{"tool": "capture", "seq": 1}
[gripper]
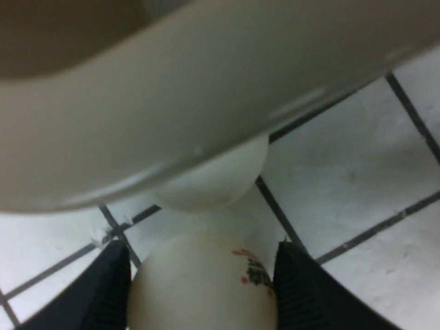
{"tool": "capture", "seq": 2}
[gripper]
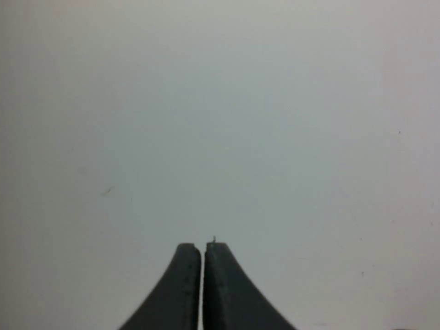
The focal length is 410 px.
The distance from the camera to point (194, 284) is 9 cm.
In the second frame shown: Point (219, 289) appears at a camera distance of 9 cm.
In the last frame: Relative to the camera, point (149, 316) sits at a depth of 8 cm.
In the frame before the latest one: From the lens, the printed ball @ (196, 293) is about 9 cm away.
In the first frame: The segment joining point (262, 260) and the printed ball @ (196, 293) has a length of 4 cm.
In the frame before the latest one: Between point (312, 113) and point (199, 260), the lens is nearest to point (199, 260).
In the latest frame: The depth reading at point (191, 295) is 9 cm.
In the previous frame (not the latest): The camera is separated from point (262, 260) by 12 cm.
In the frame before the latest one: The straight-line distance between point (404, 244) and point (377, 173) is 2 cm.
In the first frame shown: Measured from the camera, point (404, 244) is 12 cm away.
